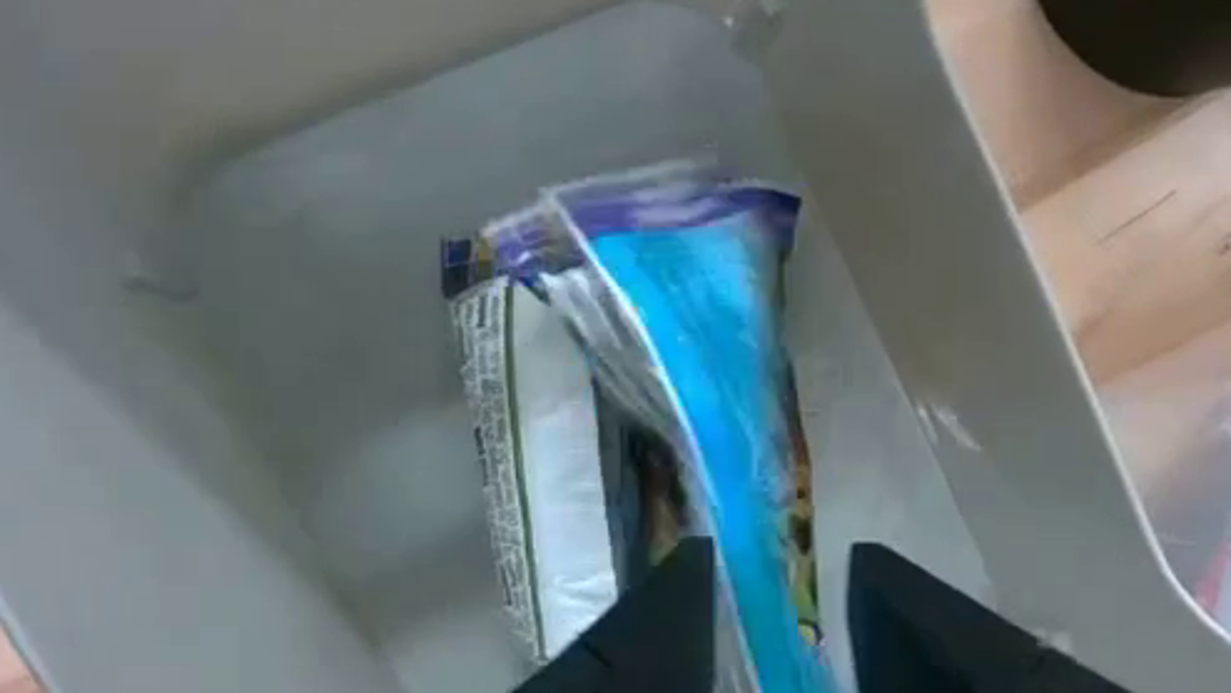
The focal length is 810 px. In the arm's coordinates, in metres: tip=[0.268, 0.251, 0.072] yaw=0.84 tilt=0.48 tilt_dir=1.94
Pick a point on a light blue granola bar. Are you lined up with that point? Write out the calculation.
Light blue granola bar: pixel (731, 415)
Spot straight below the gripper: (772, 575)
Gap right in the picture ~ -0.005 m
Gap up in the picture ~ 0.025 m
Picture right, in the arm's axes = (cos(yaw), sin(yaw)) = (cos(0.84), sin(0.84)) = (0.667, 0.745)
Picture up, in the arm's axes = (-sin(yaw), cos(yaw)) = (-0.745, 0.667)
Move = gap right * picture right + gap up * picture up = -0.005 * (0.667, 0.745) + 0.025 * (-0.745, 0.667) = (-0.022, 0.013) m
New position = tip + move = (0.268, 0.251) + (-0.022, 0.013) = (0.246, 0.264) m
Distance to move = sqrt((-0.022)**2 + 0.013**2) = 0.026 m
Lined up (within 0.02 m)? 0.026 >= 0.02, so no
